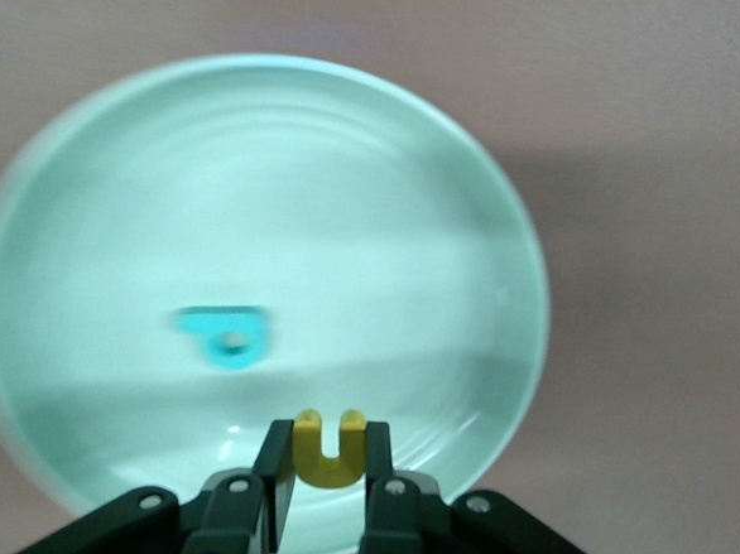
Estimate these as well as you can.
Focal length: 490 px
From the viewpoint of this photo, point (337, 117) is 164 millimetres away.
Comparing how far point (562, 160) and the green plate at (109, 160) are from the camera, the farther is point (562, 160).
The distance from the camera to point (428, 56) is 173 millimetres.
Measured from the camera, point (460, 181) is 172 millimetres away.
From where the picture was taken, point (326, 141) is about 170 millimetres away.
